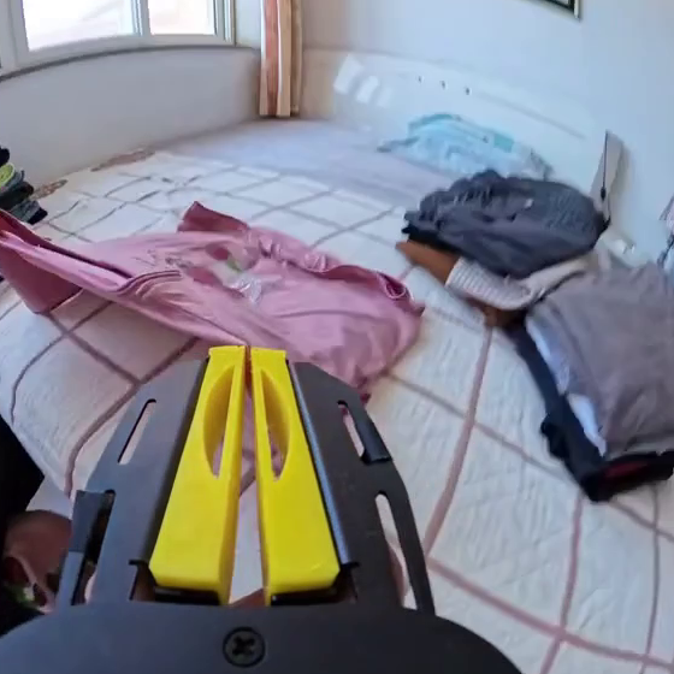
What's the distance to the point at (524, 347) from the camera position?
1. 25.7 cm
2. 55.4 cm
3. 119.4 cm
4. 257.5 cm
2
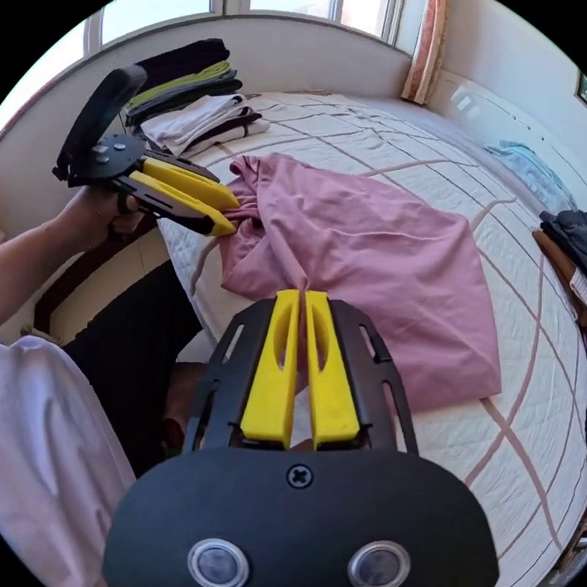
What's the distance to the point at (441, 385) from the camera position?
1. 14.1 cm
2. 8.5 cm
1
